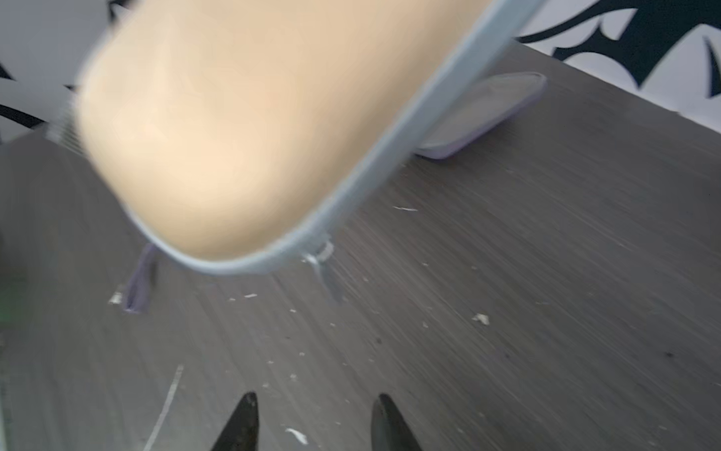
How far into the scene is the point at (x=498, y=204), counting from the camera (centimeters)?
35.1

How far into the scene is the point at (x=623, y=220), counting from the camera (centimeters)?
34.3

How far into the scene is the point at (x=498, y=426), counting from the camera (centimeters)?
24.7

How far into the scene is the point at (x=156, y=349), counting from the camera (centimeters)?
26.5

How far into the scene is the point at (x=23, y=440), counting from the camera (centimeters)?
22.8

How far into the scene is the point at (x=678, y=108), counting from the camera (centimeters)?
45.1

